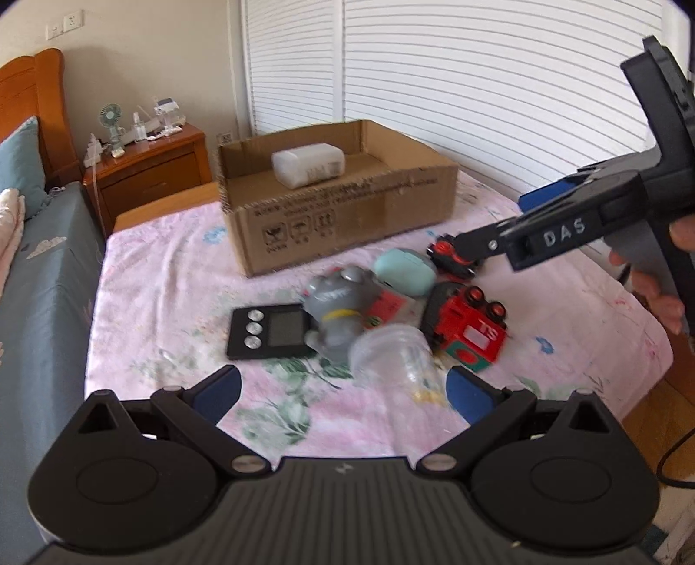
Ranking the teal case at <404, 272> and the red toy train at <471, 328> by distance from the camera, which comes out farther? Tell me briefly.
Answer:
Probably the teal case.
Looking at this photo, what's the depth of the point at <388, 263>? [metres] Tell me briefly.
Answer:
Somewhere near 0.291m.
Could you estimate how far the pink floral cloth at <174, 304> is from the camera? [metres] Tell me briefly.
Answer:
Its depth is about 0.283m.
What depth would a depth sensor at the camera report for the white cotton swab container at <309, 165>? [metres] Tell me briefly.
Answer:
Close to 0.399m.
Does the open cardboard box at <348, 226> appear closer to the camera than the point at <533, 353> in this picture?
Answer:
no
